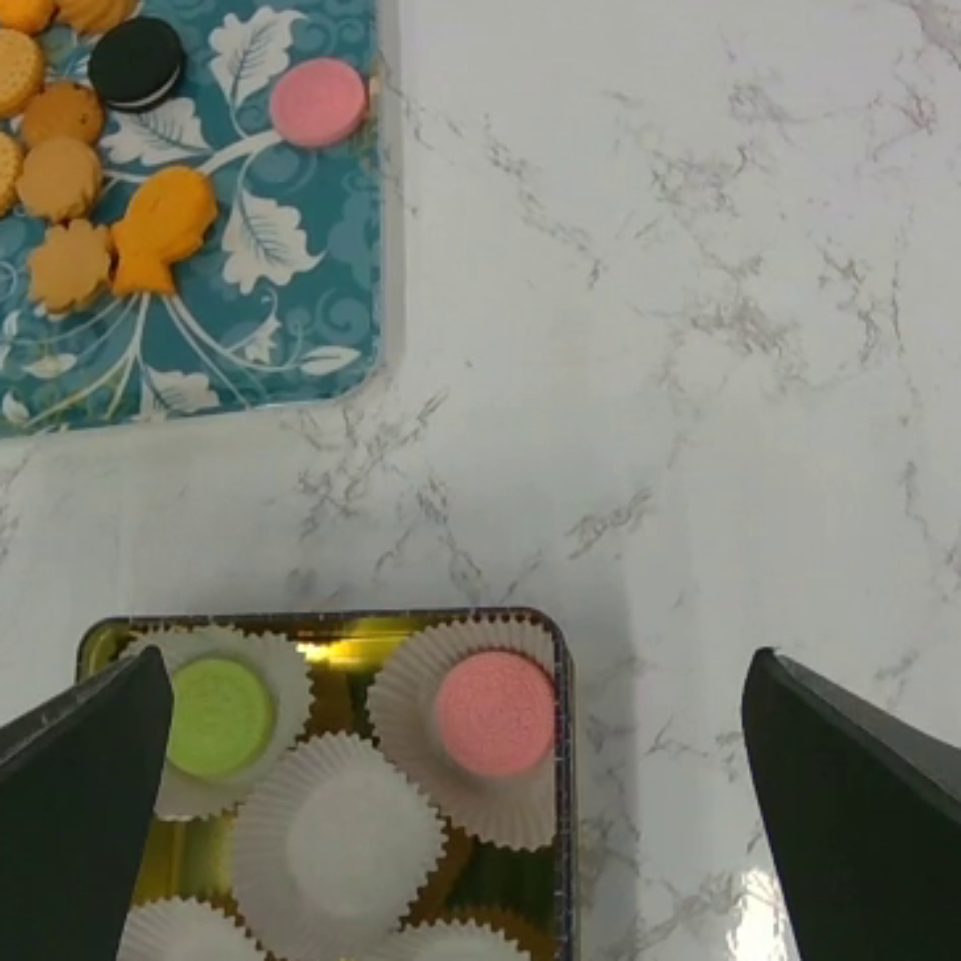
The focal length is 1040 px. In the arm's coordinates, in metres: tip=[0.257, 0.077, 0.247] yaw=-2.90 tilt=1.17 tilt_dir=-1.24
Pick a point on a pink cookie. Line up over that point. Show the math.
Pink cookie: at (318, 101)
Where the gripper would land: (573, 779)
Error right in the image ≈ -0.106 m
Error up in the image ≈ 0.299 m
Image right, in the arm's axes = (cos(yaw), sin(yaw)) = (cos(-2.90), sin(-2.90)) = (-0.971, -0.239)
Image up, in the arm's axes = (-sin(yaw), cos(yaw)) = (0.239, -0.971)
Move = error right * image right + error up * image up = -0.106 * (-0.971, -0.239) + 0.299 * (0.239, -0.971) = (0.174, -0.265) m
Goal = tip + move = (0.257, 0.077) + (0.174, -0.265) = (0.431, -0.188) m
Length of the move = sqrt(0.174^2 + (-0.265)^2) = 0.317 m
Lined up before moving (within 0.02 m)? 0.317 >= 0.02, so no
